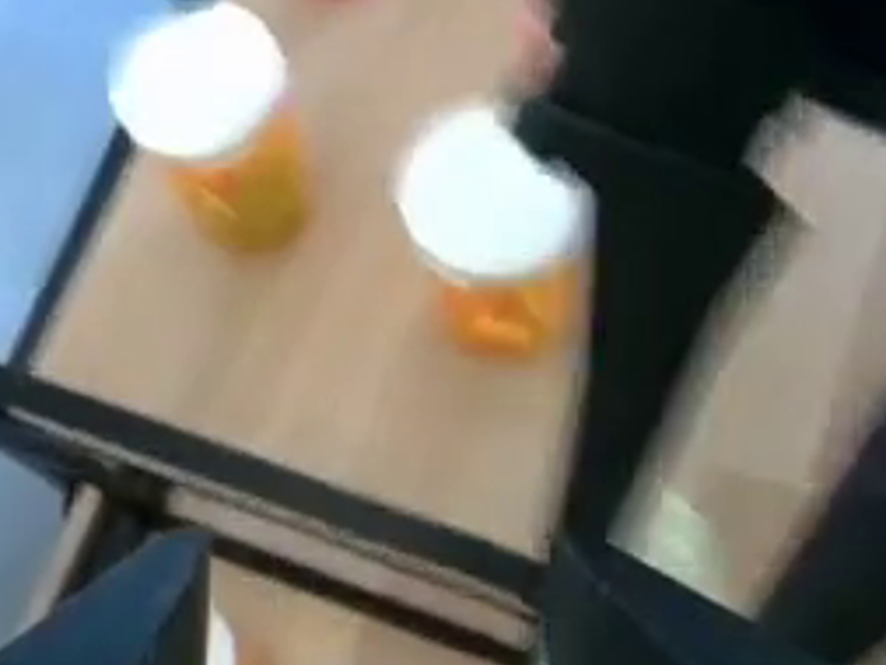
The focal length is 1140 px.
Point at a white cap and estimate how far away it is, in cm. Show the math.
Position in the image: (194, 89)
Edge pixels: (120, 123), (273, 46)
Apparent span = sqrt((273 - 120)**2 + (123 - 46)**2) = 171 px
Physical span ~ 4.7 cm
Distance from the camera = focal length * physical span / apparent span = 1140 * 4.7 / 171 = 31.3 cm
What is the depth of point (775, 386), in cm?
45.4
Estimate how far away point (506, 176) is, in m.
0.28
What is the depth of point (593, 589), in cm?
9.2
